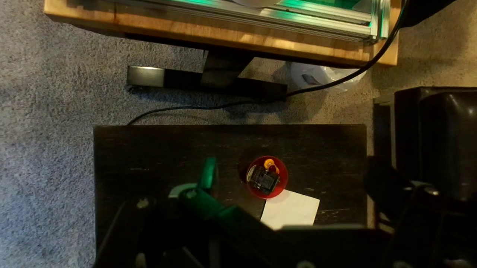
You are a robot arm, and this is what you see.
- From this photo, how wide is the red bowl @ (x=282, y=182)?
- 4.8 inches
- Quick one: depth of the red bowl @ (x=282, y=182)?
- 31.0 inches
